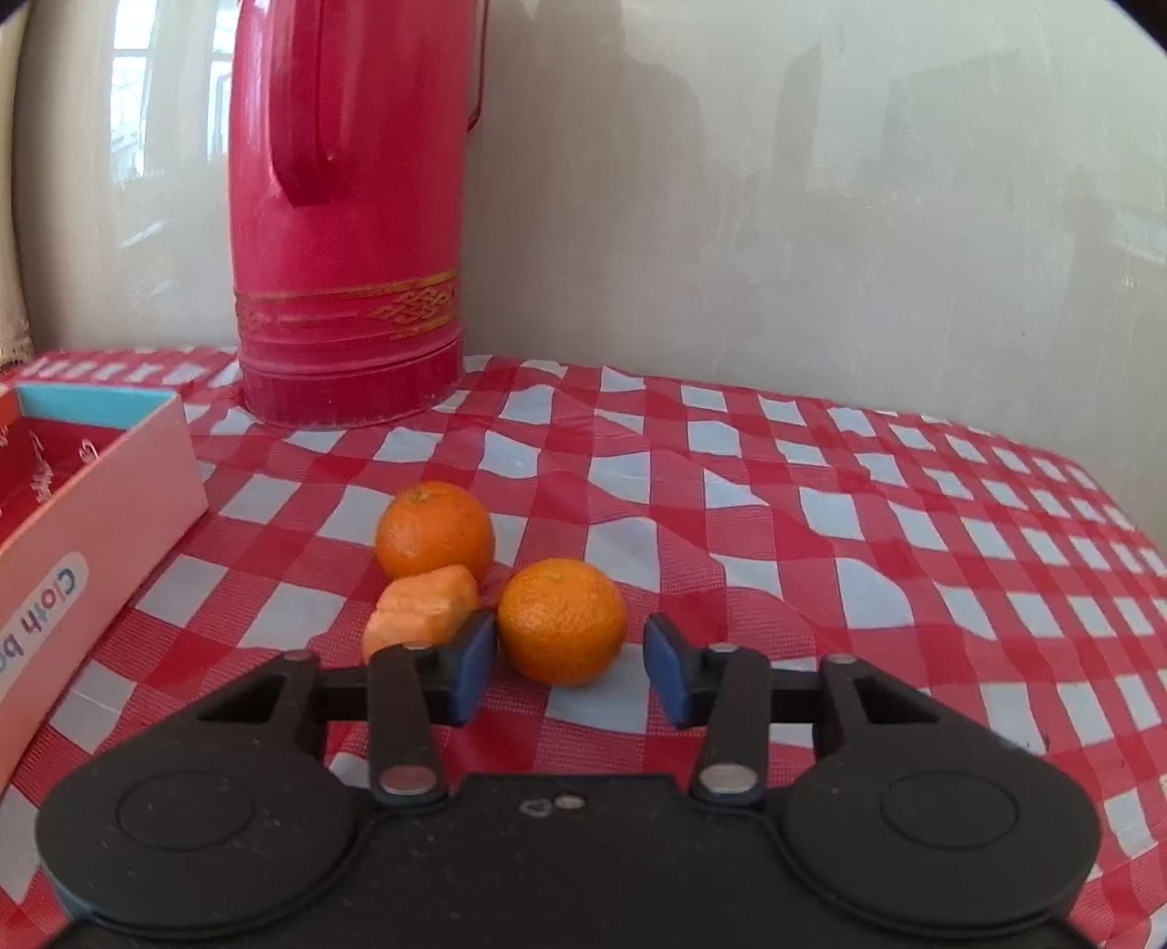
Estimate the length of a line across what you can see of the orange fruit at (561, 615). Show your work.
Actual span ~ 3.5 cm
Edges: (561, 559), (561, 684)
Span in the image = 684 - 559 = 125 px
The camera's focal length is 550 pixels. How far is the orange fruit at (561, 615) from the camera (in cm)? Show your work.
Depth = focal length * actual span / span in the image = 550 * 3.5 / 125 = 15.4 cm
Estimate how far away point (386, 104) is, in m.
0.201
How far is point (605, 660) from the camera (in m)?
0.147
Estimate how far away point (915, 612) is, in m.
0.186
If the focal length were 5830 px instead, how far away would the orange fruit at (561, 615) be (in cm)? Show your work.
Depth = focal length * actual span / span in the image = 5830 * 3.5 / 125 = 163.2 cm
